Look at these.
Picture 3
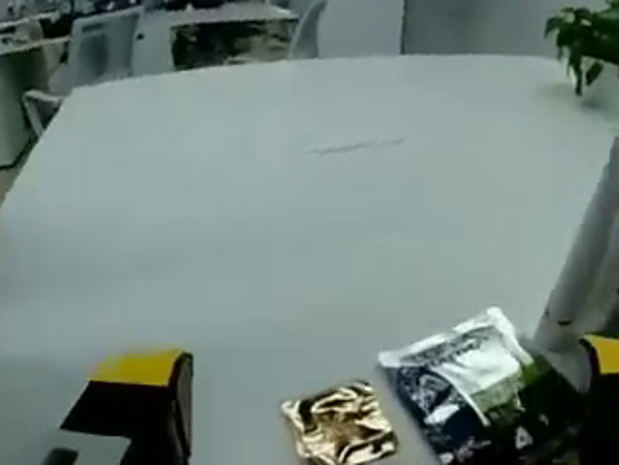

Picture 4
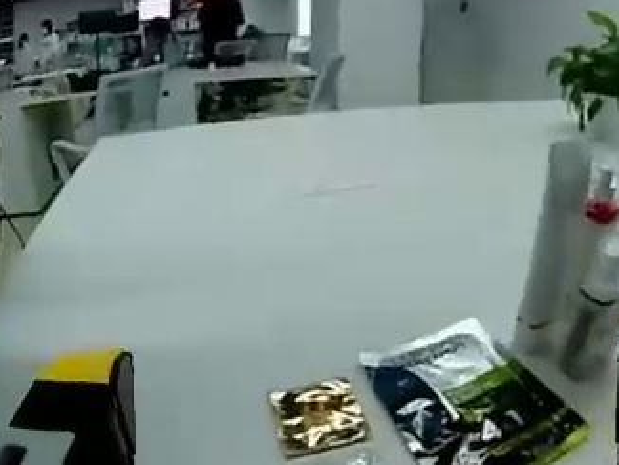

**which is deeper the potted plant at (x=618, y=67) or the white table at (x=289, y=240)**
the potted plant

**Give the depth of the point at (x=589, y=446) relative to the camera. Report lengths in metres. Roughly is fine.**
0.21 metres

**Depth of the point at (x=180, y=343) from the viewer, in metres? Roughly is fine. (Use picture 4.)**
0.36 metres

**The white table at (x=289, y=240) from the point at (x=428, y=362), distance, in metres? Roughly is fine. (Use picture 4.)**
0.26 metres

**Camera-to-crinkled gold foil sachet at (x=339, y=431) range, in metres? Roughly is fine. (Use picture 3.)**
0.25 metres

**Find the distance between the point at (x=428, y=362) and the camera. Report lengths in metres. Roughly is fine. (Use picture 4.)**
0.31 metres

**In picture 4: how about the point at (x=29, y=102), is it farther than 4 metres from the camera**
no

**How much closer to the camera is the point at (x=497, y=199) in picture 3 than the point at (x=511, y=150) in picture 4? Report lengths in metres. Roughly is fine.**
0.34 metres

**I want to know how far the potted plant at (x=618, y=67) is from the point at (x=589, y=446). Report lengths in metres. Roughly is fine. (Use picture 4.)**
0.96 metres

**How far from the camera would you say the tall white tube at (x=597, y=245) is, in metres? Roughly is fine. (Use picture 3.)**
0.22 metres

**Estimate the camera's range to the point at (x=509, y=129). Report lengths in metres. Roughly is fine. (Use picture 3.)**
0.68 metres

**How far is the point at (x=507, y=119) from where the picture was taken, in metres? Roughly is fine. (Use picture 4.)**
1.11 metres

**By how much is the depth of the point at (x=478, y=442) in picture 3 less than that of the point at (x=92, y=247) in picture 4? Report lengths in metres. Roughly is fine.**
0.29 metres

